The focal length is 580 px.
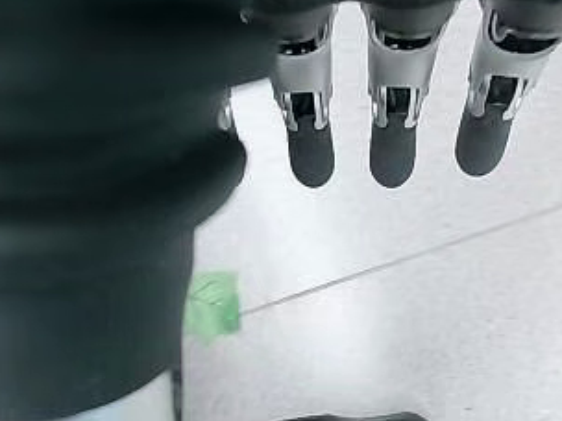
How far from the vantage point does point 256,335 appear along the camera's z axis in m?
0.561

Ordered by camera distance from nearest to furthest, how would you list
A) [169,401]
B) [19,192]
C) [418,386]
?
[19,192] → [169,401] → [418,386]

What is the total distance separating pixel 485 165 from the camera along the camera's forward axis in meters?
0.186

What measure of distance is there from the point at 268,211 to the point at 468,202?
19.5 cm

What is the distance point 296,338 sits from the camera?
21.81 inches

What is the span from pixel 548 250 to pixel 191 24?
552 mm

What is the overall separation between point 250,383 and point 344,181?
0.718ft

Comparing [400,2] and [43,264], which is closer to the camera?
[43,264]

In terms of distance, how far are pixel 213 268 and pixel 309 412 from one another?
0.563 ft

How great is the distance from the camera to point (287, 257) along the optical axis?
0.576m

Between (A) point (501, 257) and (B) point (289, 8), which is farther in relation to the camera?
(A) point (501, 257)

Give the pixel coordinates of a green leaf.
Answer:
(215, 303)

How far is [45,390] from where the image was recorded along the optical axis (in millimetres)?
58

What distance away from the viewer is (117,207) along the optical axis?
5.4 cm

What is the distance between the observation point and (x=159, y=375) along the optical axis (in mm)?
66

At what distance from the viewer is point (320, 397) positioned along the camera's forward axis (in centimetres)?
53.5

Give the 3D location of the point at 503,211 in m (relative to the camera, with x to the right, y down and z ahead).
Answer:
(0.212, 0.001, 0.555)

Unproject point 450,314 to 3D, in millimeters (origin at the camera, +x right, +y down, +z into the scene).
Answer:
(161, 98, 537)
